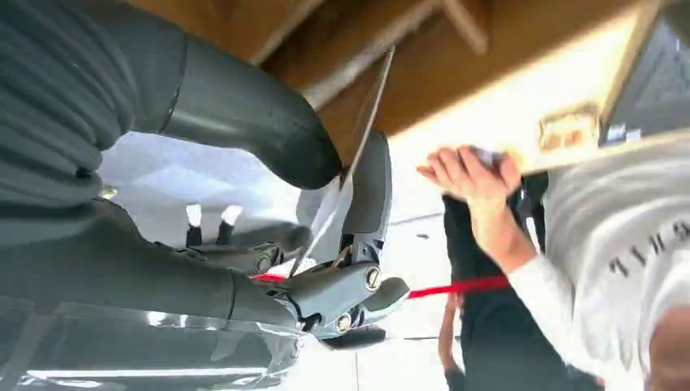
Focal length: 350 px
- the surface at x=521, y=204 depth: 101 cm
- camera range gap the surface at x=652, y=252 over the surface at x=409, y=140: 21 cm
- the surface at x=593, y=349 compared to the surface at x=411, y=309, nearer: the surface at x=593, y=349
- measured depth of the surface at x=668, y=289: 64 cm
- the surface at x=520, y=353 camera range: 129 cm
- distance between the surface at x=409, y=140 and the surface at x=668, y=289: 59 cm
